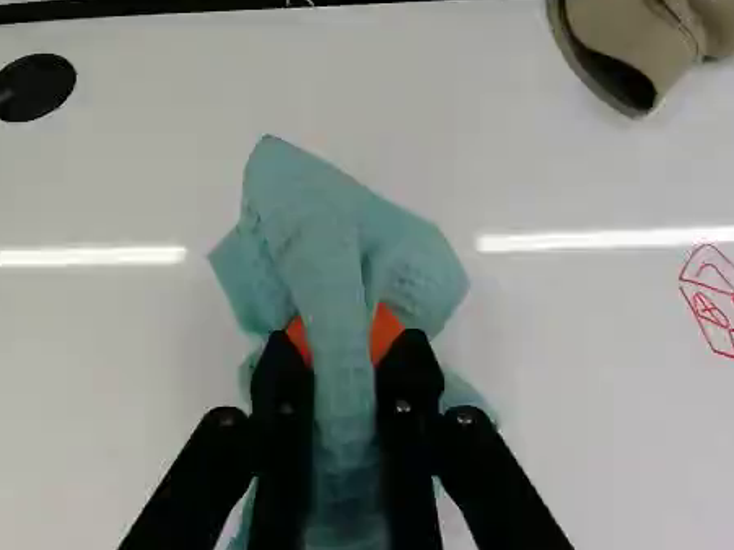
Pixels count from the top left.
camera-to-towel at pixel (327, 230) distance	135mm
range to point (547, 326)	309mm
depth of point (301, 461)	115mm
